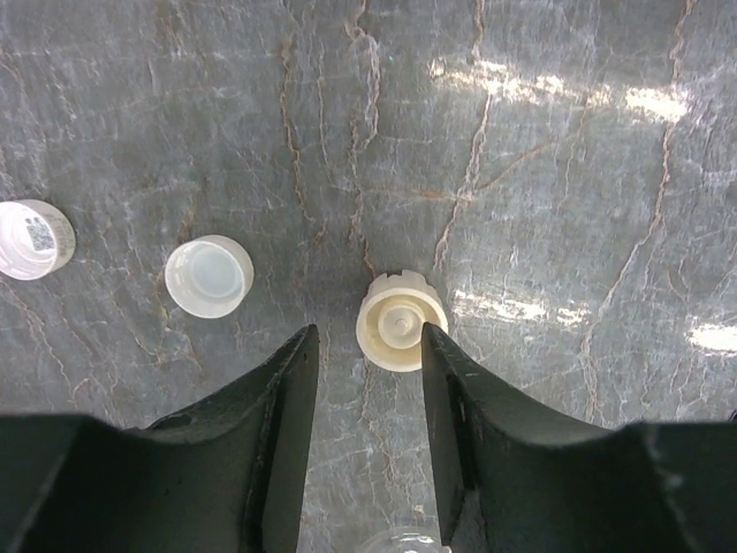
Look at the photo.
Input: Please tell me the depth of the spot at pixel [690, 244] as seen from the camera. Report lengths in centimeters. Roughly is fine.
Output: 17 centimeters.
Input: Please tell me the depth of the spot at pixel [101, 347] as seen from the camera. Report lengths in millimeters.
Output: 198 millimeters.
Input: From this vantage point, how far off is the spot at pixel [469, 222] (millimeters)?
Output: 174 millimeters.
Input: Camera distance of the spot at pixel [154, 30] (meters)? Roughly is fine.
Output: 0.16 meters.
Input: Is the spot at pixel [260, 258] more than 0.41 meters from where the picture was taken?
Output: No.
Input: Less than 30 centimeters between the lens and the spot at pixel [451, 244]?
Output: Yes.
